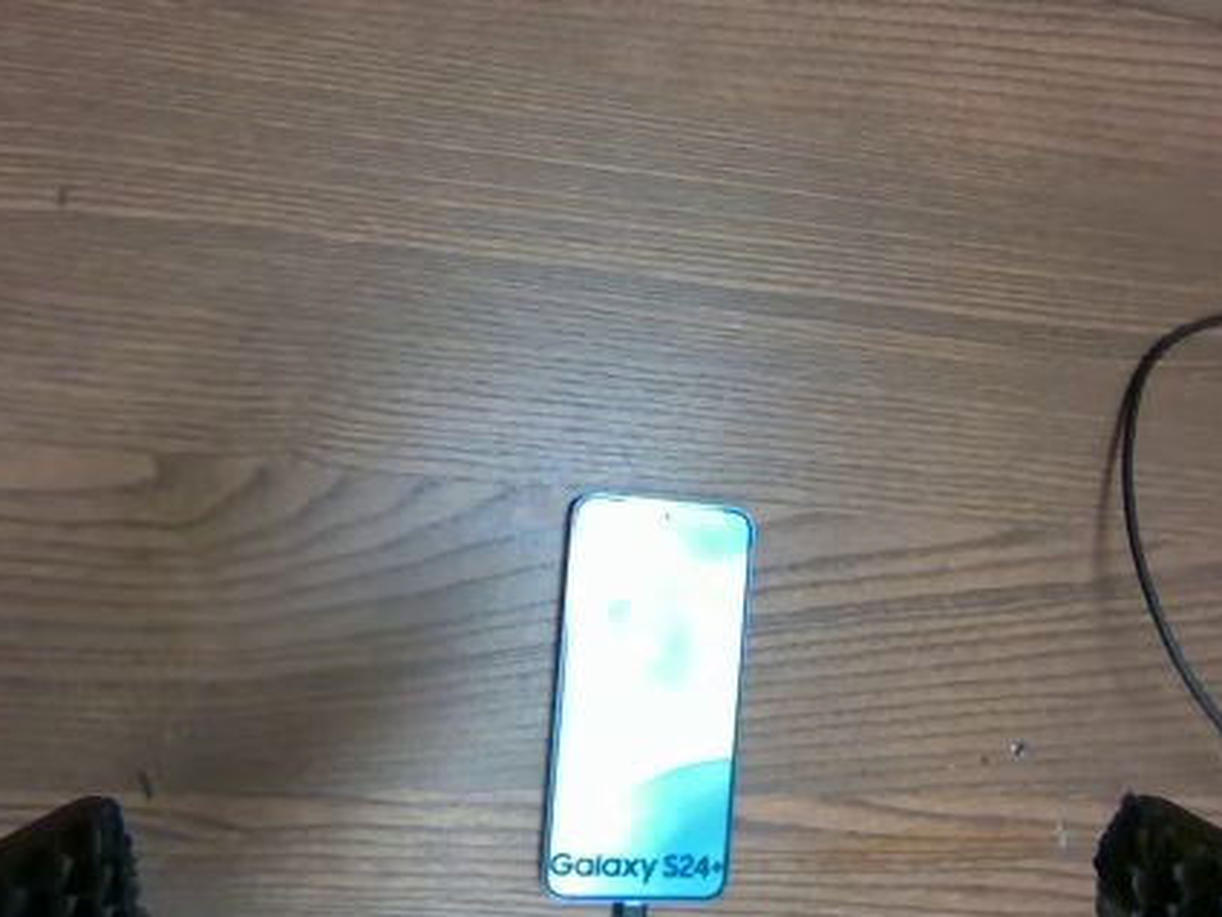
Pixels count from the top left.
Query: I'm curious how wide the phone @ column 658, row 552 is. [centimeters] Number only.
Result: 7.3
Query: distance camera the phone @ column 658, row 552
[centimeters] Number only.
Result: 37.4
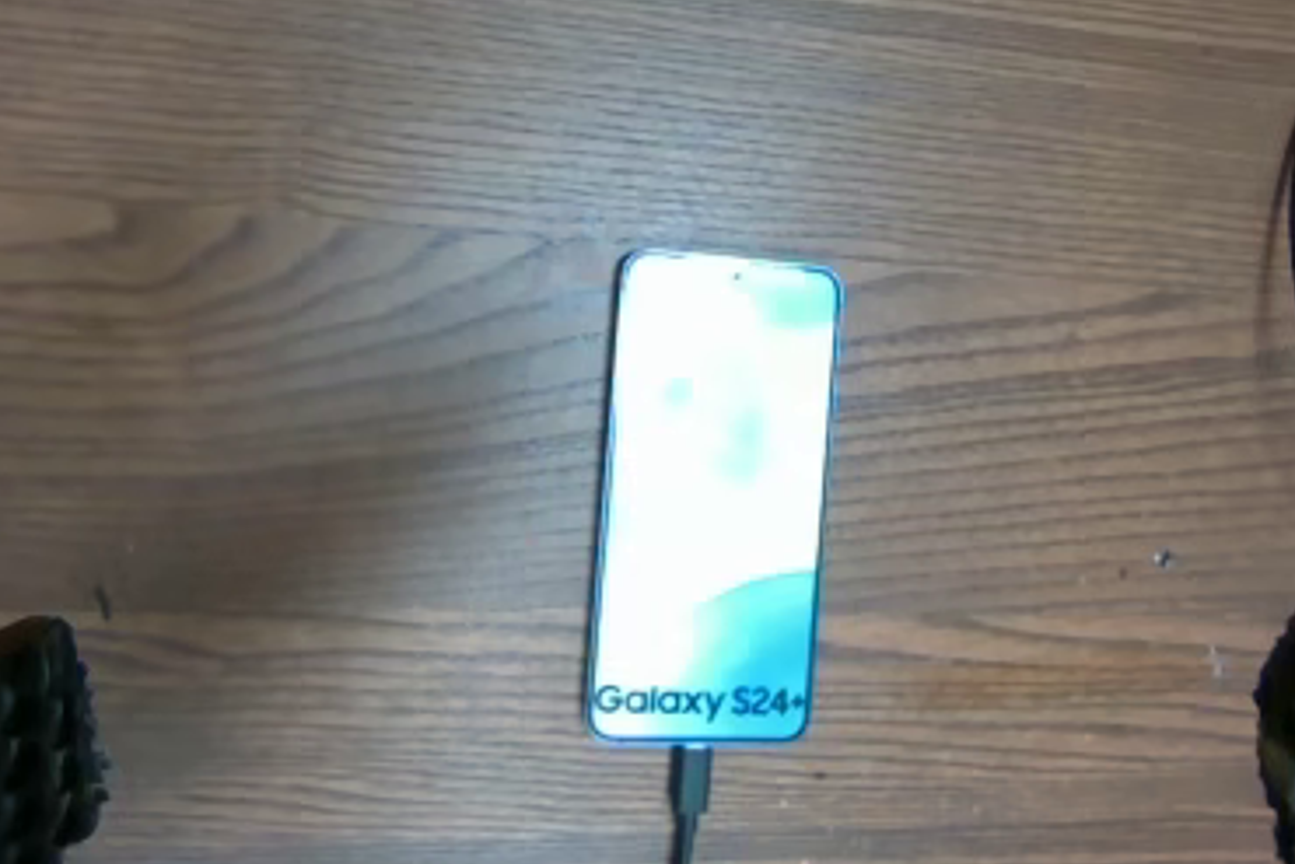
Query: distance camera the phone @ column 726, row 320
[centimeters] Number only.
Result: 37.4
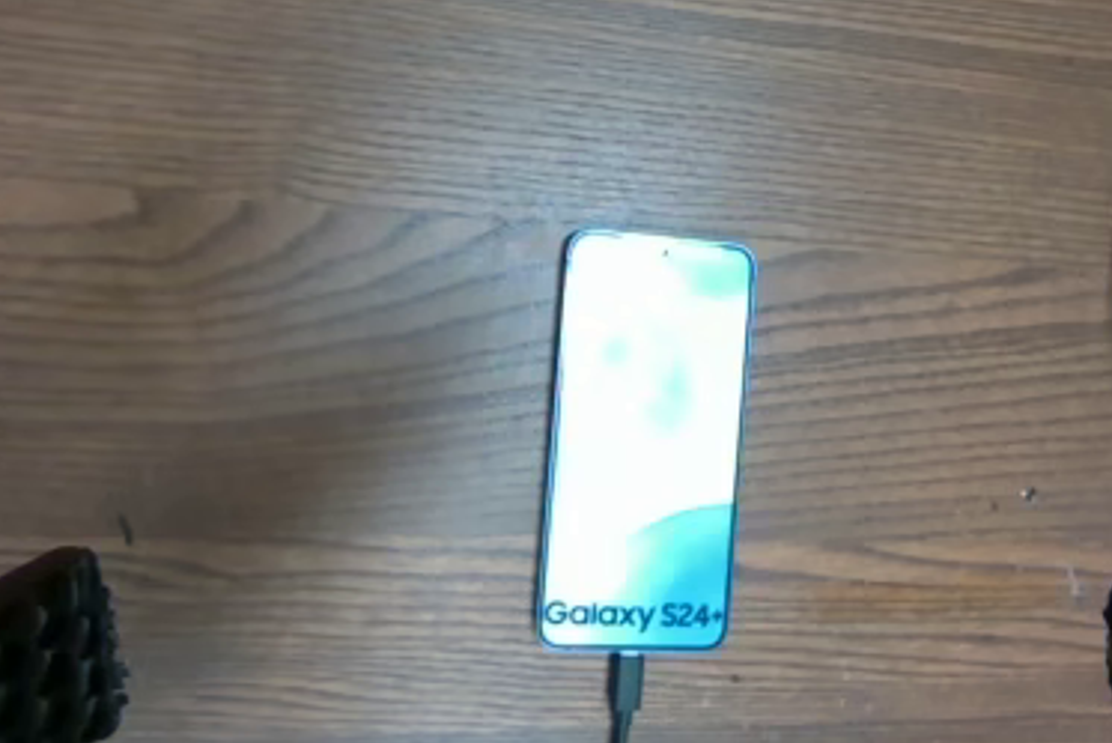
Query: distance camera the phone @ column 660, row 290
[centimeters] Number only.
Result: 37.4
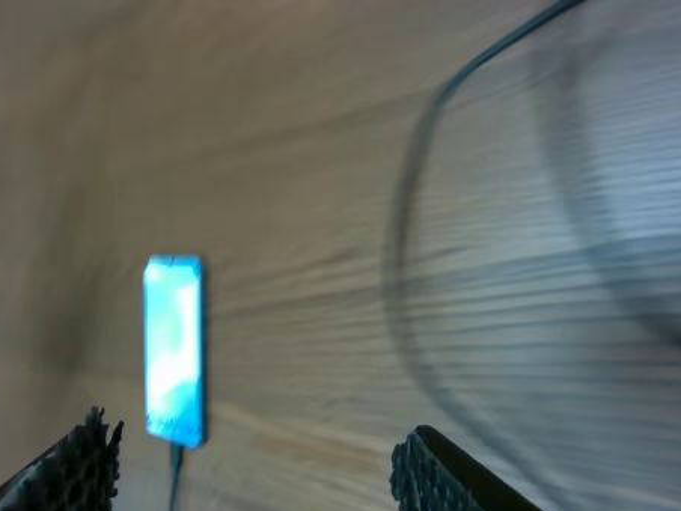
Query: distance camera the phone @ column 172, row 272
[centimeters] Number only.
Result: 42.3
